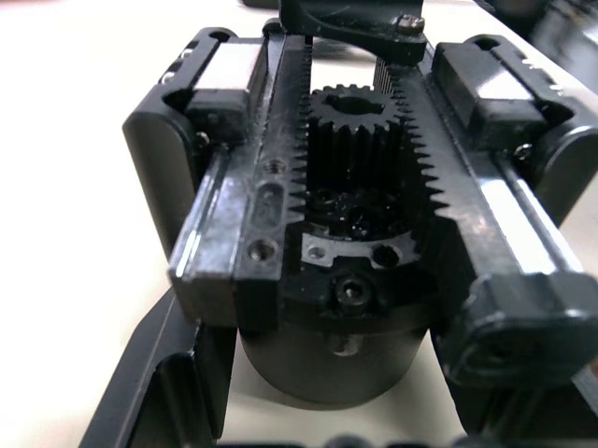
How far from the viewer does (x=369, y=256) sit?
61 mm

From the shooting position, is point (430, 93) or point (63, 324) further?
point (63, 324)

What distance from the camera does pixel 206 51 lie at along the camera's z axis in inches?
2.62

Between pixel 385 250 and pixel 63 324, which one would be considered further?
pixel 63 324

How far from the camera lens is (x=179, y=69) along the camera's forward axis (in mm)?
64

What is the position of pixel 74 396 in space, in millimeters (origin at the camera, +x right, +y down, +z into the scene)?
(-50, 40, 83)

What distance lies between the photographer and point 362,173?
0.238ft

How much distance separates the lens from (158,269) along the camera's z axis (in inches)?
4.45

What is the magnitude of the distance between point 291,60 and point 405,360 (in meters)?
0.07

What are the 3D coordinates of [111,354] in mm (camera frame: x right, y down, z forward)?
(-46, 33, 91)

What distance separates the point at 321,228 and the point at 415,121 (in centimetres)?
2.5

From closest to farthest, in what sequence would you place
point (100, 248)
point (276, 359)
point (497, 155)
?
point (497, 155), point (276, 359), point (100, 248)

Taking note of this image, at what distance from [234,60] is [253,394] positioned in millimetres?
72

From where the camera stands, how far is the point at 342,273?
0.195 ft

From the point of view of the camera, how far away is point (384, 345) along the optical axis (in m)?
0.07

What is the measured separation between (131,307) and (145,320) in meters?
0.04

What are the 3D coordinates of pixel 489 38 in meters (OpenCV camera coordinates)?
(0.038, -0.036, 0.070)

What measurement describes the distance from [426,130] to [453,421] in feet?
0.21

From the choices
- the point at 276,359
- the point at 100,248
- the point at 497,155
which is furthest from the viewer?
the point at 100,248

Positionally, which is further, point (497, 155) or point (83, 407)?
point (83, 407)

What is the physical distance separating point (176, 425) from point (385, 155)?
62 millimetres

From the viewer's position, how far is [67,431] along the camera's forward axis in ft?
0.25

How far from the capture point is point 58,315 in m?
0.10
